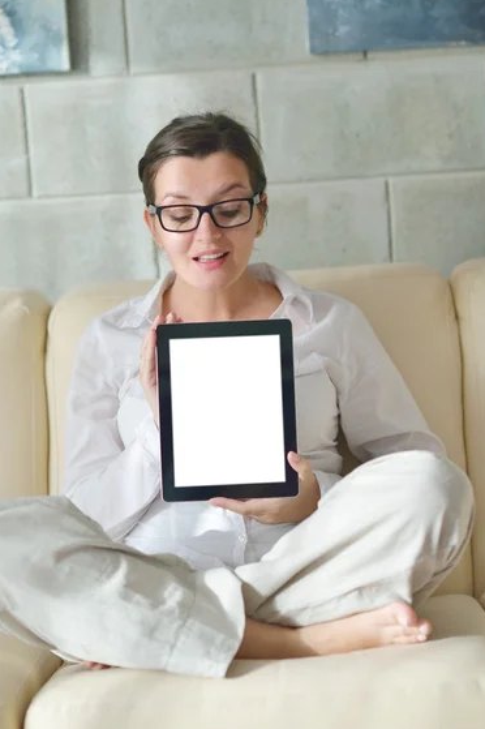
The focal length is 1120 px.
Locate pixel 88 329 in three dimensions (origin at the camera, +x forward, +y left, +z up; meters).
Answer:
(1.86, 0.26, 0.06)

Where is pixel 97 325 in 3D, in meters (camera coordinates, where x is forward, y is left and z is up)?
(1.85, 0.24, 0.06)

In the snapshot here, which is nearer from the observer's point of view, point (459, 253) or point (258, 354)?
point (258, 354)

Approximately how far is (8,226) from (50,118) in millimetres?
229

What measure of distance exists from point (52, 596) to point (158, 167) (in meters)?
0.71

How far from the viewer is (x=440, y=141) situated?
2.19 meters

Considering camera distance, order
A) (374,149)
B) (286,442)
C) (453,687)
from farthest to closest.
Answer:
(374,149) > (286,442) > (453,687)

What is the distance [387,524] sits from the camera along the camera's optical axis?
139 centimetres

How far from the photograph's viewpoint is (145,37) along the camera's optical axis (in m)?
2.18

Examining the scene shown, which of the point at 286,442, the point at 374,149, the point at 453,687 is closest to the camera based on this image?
the point at 453,687

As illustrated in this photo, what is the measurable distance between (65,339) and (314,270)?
45 cm

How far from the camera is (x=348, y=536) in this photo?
1.39m

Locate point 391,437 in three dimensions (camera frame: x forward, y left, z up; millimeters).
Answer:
(1765, -234, -115)

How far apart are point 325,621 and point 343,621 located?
0.03 metres

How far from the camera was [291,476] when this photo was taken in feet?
5.03

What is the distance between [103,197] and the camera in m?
2.22

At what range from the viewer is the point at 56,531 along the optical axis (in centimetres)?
140

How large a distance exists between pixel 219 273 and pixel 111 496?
0.38 metres

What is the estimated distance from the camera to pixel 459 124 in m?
2.19

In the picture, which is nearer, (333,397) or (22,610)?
(22,610)

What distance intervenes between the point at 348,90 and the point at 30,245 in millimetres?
698

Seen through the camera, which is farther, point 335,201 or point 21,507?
point 335,201

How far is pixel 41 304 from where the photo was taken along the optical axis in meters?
2.00
